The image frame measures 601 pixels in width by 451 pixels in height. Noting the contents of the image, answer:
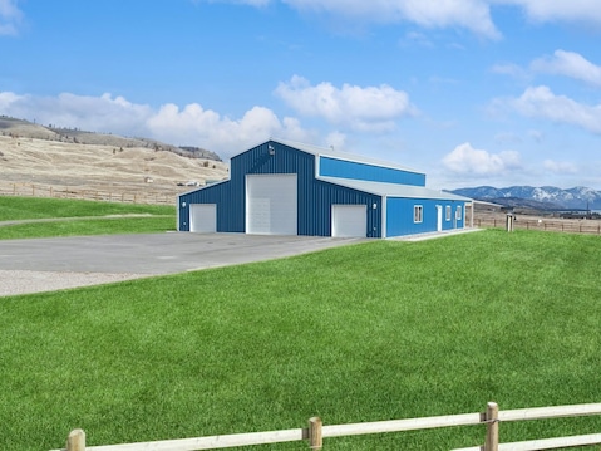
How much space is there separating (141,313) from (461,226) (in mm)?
48443

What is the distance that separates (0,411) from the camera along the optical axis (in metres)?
9.29

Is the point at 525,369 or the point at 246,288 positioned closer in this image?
the point at 525,369

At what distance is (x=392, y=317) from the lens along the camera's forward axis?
15.7 meters

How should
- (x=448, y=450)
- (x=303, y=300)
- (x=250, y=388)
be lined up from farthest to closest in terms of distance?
(x=303, y=300)
(x=250, y=388)
(x=448, y=450)

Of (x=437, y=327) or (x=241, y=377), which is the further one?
(x=437, y=327)

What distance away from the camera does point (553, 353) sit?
1279 centimetres

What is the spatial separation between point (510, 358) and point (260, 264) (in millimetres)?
13577

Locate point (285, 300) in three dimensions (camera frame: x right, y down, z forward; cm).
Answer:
(-43, 216, 1705)

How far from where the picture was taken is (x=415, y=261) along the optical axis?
26.8 meters

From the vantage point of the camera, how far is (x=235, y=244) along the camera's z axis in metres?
35.0

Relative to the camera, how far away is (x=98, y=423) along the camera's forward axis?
8905 mm

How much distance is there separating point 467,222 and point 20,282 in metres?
54.6

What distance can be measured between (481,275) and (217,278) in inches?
410

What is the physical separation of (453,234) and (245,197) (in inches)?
664

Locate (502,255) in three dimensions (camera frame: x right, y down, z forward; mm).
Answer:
(10673, 1592, 31082)

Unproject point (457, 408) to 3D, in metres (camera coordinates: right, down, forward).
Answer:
(2.55, 2.98, 9.58)

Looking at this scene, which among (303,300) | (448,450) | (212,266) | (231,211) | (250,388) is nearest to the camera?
(448,450)

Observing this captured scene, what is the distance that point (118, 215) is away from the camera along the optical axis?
191ft

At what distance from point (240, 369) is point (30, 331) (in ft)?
17.7

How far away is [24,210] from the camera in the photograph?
2203 inches

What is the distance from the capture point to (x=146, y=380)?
424 inches
